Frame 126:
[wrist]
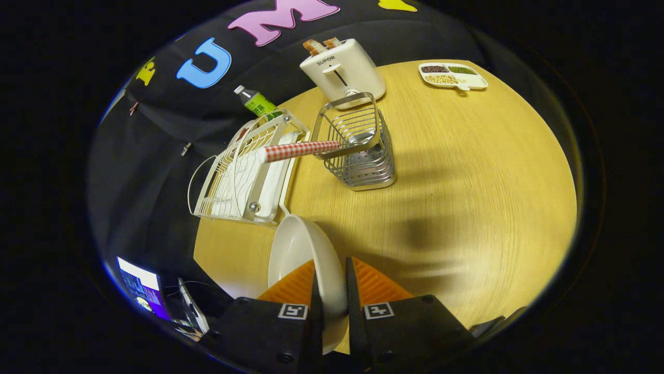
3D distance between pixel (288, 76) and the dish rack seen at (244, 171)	0.47 metres.
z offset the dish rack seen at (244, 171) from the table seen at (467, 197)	0.29 metres.
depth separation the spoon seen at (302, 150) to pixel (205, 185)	0.31 metres.
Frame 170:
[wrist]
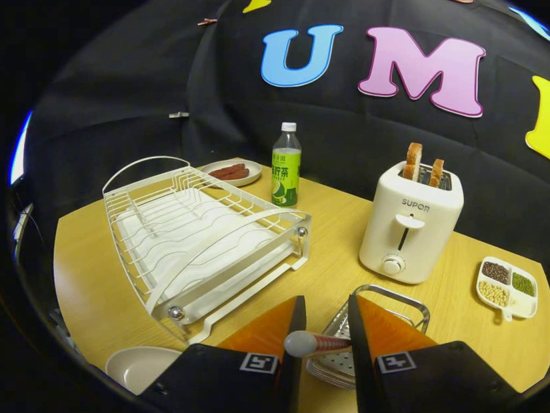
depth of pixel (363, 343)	0.08 metres.
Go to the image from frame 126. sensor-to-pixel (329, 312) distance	0.08 metres.
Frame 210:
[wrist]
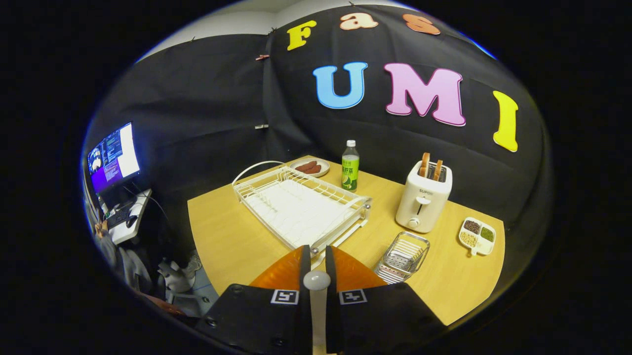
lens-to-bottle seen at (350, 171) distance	0.53 metres.
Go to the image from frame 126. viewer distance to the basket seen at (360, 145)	0.15 metres.
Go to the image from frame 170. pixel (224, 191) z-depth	0.56 metres.
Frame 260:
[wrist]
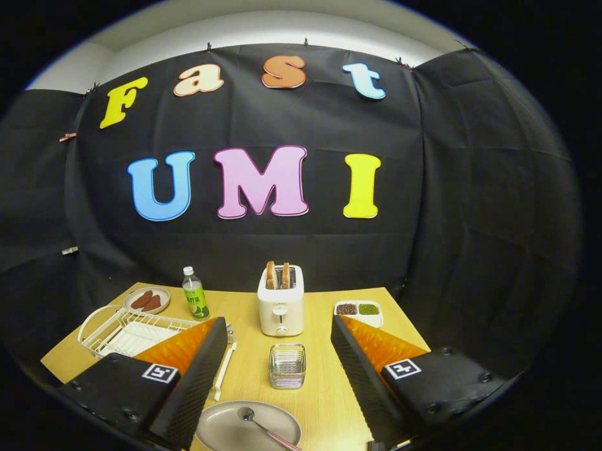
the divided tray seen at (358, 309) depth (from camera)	0.62 metres.
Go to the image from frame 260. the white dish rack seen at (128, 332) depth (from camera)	0.40 metres.
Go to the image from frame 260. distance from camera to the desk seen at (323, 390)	0.32 metres.
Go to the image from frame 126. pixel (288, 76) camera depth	0.49 metres.
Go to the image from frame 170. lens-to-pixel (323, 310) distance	0.24 metres.
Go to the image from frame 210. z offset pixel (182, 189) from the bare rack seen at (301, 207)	0.24 metres.
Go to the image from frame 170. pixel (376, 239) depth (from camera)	0.28 metres.
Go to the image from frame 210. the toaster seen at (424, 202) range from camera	0.32 metres.
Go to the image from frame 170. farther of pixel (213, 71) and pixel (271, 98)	Pixel (213, 71).
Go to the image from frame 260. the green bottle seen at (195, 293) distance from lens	0.53 metres.
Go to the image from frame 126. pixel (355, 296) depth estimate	0.08 metres.
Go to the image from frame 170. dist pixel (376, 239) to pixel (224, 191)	0.40 metres.
